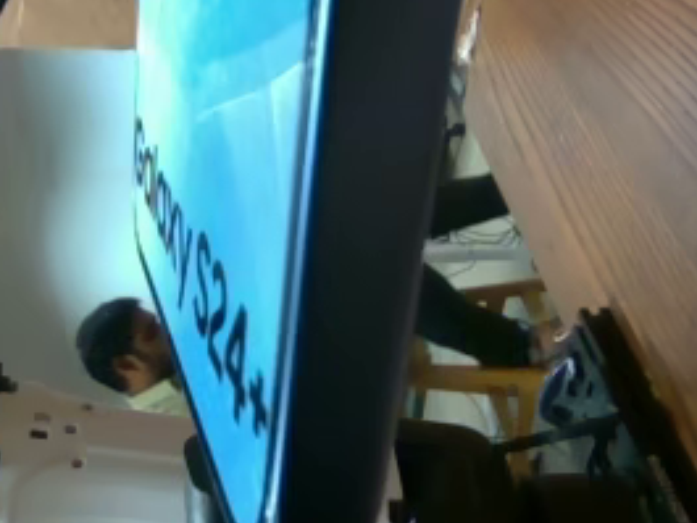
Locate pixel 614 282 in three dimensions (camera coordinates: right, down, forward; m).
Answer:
(0.159, 0.013, 0.541)

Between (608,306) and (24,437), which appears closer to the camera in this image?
(24,437)

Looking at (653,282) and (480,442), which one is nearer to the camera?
(480,442)

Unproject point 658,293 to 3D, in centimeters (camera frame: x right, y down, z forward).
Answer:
(16.7, 1.8, 48.8)

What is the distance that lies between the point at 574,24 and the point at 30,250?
12.041 ft

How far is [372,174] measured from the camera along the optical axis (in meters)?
0.074

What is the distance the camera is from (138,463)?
1.209ft

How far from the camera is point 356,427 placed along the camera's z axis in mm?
78

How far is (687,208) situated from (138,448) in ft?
0.993

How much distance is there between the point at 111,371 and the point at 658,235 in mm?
1764

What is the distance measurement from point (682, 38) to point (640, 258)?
0.121m

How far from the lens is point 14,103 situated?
138.29 inches

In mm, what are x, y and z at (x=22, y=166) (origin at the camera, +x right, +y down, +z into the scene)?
(-1449, -422, 3662)

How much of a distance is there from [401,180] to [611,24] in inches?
20.48

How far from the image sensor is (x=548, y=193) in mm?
649

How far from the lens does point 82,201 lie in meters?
3.779

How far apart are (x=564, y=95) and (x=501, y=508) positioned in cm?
31.2

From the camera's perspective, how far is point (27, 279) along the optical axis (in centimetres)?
394.8

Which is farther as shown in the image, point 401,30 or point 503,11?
point 503,11

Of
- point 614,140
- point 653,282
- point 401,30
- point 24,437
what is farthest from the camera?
point 614,140

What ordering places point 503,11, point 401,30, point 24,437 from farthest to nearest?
point 503,11 → point 24,437 → point 401,30

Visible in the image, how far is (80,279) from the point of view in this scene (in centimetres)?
397.3

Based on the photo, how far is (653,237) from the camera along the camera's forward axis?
0.495 m
